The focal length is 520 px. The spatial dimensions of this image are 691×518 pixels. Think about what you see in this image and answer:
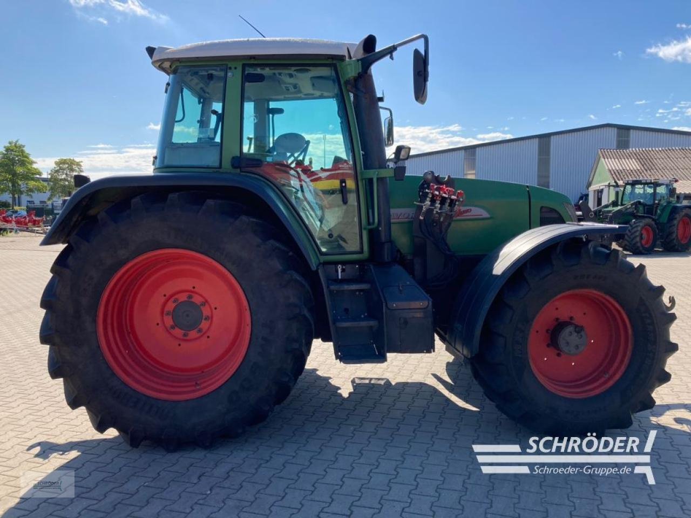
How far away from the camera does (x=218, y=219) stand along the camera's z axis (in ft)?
10.7

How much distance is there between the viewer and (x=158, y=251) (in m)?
3.34

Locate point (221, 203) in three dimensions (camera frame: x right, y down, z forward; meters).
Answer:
(-0.79, -0.35, 3.31)

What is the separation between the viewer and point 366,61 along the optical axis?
355cm

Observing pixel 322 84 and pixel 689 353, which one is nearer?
pixel 322 84

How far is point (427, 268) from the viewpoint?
167 inches

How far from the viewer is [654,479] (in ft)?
9.66

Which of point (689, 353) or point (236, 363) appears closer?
point (236, 363)

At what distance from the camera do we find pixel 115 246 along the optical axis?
328 centimetres

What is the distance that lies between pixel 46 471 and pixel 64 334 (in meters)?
0.82

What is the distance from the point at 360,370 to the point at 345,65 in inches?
111

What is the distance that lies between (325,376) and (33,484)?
249 centimetres

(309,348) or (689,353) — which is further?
(689,353)

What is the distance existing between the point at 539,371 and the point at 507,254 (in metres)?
0.85

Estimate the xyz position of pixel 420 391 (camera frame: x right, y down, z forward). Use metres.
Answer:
(0.64, 1.13, 4.44)

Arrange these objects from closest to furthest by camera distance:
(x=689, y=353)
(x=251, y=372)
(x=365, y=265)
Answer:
(x=251, y=372), (x=365, y=265), (x=689, y=353)

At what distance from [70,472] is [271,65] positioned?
114 inches

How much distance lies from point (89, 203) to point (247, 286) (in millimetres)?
1263

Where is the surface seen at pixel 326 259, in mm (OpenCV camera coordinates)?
(-134, 2, 3736)

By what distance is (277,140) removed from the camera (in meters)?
3.65

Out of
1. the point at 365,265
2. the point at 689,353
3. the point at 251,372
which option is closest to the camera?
the point at 251,372

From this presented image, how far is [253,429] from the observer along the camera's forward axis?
12.1ft

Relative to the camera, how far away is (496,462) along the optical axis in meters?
3.17
